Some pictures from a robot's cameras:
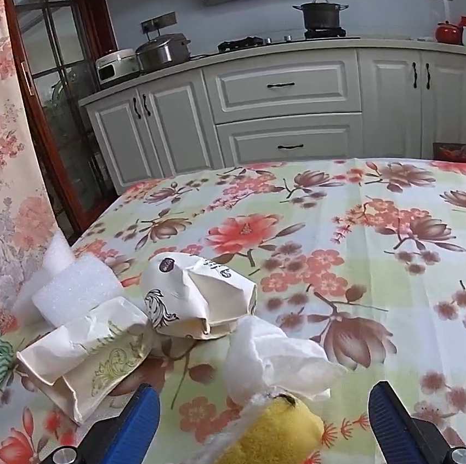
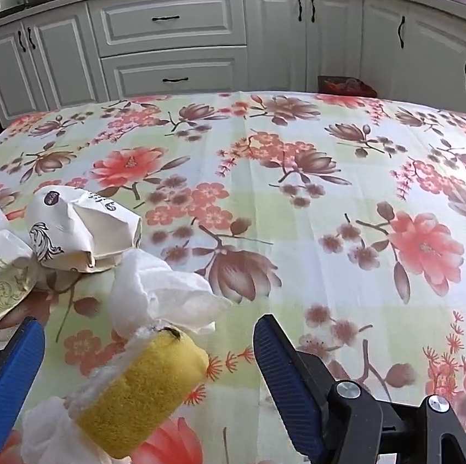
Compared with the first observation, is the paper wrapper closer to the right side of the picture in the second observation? No
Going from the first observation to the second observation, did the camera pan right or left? Right
